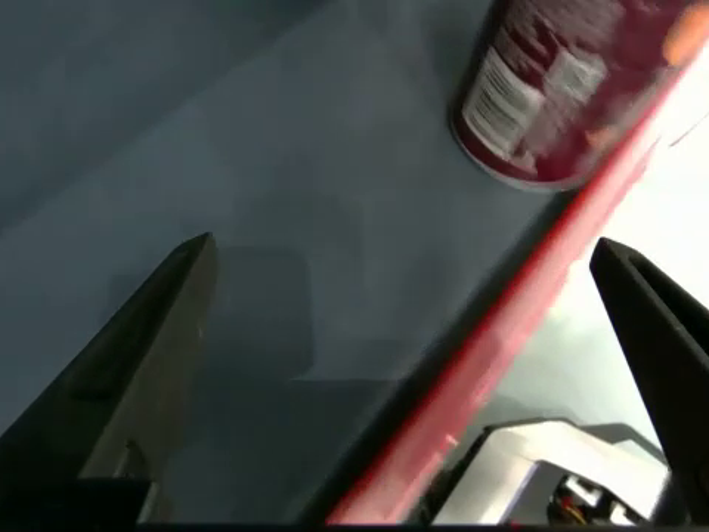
additional distance the point at <266, 315> beyond the point at <647, 336> ... 5.9 centimetres.
camera range to the point at <142, 120> ... 19.3 centimetres.
farther of the point at <359, 352> and the point at <544, 296> ... The point at <544, 296>.
